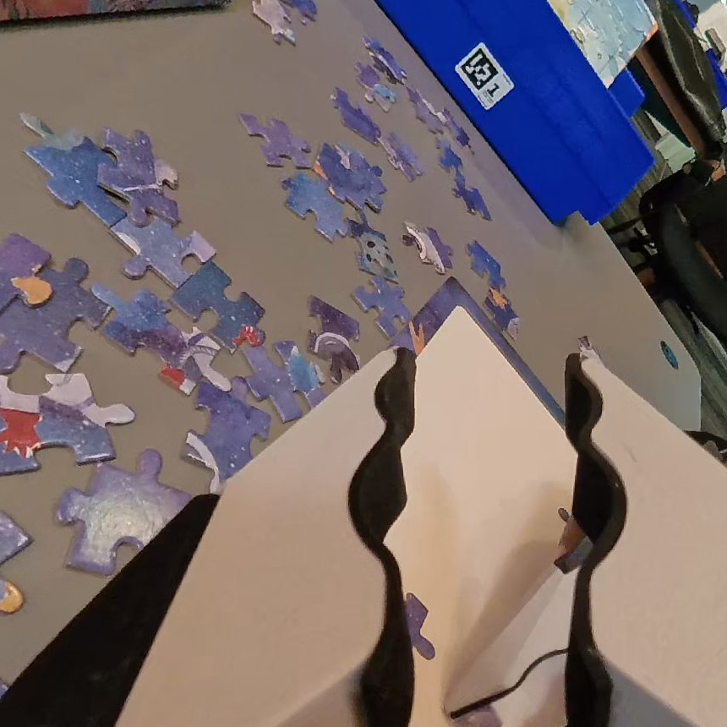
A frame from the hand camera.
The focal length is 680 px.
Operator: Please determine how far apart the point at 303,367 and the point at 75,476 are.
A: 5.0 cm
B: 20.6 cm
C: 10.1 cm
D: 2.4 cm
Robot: C
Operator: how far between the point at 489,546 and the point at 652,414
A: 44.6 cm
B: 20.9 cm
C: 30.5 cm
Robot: B
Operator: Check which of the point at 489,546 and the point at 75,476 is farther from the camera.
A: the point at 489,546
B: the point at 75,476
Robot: A
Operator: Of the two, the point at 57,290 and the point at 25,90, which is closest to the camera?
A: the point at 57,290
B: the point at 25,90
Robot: A
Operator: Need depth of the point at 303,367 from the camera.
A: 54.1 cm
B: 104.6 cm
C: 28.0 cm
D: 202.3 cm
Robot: C
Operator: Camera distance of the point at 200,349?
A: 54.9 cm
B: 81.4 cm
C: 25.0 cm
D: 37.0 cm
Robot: C
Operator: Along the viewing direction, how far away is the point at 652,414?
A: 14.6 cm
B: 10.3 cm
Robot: B
